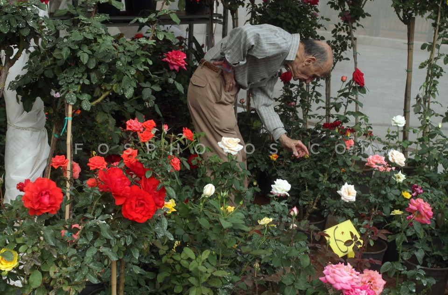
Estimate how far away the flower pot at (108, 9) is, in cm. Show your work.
Endpoints: (97, 6), (120, 12)
Real size ≈ 17.4 cm
Size in pixels = sqrt((120 - 97)^2 + (12 - 6)^2) = 24 px
Focal length ≈ 470 px
Distance from the camera = focal length * real size / size in pixels = 470 * 17.4 / 24 = 340.7 cm
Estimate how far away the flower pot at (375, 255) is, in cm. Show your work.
Endpoints: (380, 238), (369, 269)
Real size ≈ 16.3 cm
Size in pixels = sqrt((380 - 369)^2 + (269 - 238)^2) = 33 px
Distance from the camera = focal length * real size / size in pixels = 470 * 16.3 / 33 = 232.2 cm
